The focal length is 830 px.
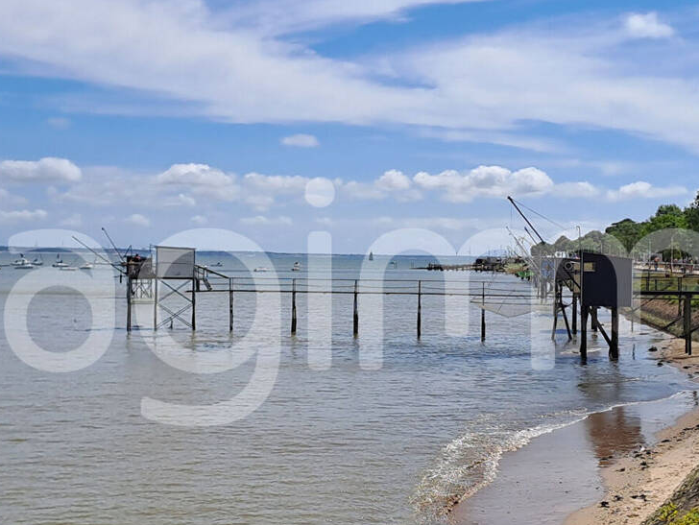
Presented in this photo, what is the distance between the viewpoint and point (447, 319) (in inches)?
2917

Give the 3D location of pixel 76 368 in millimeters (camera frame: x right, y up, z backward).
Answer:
(-12662, -4904, -38508)

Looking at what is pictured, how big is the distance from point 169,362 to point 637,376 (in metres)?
22.5

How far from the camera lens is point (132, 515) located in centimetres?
1572

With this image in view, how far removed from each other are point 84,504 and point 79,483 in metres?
1.68

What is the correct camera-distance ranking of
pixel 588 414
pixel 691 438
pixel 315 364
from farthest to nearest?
1. pixel 315 364
2. pixel 588 414
3. pixel 691 438

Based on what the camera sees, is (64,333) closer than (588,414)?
No

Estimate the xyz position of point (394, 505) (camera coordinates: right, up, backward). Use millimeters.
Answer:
(886, -4821, -16424)

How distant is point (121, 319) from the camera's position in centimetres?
7007

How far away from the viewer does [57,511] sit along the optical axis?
16.1 m

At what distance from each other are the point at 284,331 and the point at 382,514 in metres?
44.6

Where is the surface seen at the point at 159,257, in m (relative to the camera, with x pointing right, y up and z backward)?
(-12.58, 0.31, -54.95)

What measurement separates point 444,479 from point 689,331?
93.6ft

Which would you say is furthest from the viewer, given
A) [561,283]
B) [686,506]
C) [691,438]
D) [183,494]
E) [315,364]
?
[561,283]

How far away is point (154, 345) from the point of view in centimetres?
5022

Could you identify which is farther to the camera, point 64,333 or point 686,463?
point 64,333

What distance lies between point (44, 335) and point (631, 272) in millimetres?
36615

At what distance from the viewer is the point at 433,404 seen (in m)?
28.9

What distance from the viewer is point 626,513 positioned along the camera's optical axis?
1502 centimetres

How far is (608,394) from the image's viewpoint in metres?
31.8

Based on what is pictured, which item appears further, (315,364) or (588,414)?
(315,364)

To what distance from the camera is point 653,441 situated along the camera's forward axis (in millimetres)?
22284

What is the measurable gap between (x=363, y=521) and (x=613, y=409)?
15.7 m
